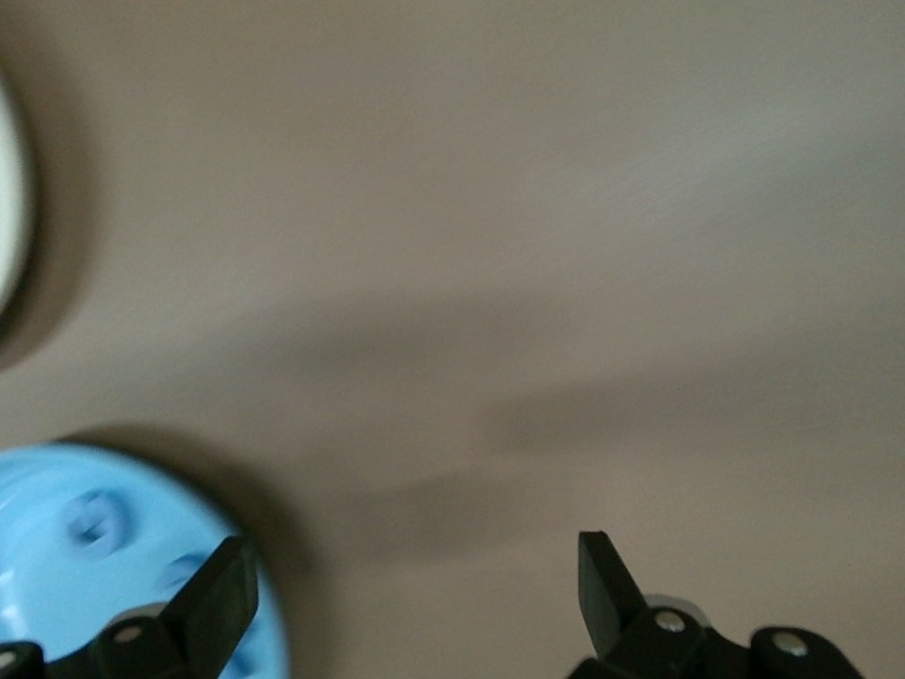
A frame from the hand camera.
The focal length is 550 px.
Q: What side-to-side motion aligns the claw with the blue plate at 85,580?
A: left: 173 mm
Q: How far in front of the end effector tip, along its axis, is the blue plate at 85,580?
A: 100 mm
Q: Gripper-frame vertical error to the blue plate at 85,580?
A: down: 71 mm
